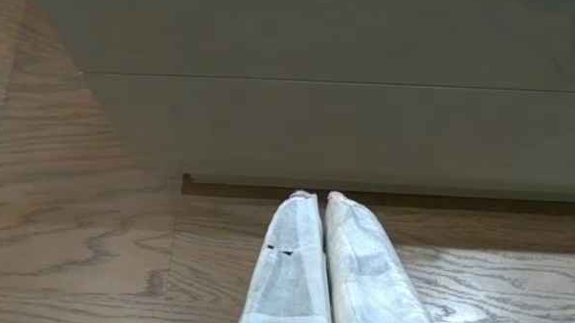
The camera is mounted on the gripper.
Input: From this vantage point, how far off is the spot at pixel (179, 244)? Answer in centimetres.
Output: 91.7 centimetres
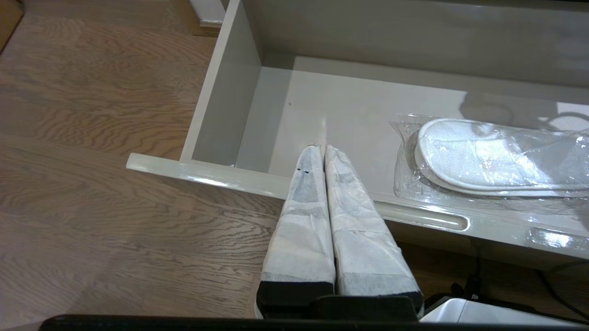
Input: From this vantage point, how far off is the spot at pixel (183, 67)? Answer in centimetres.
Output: 108.7 centimetres
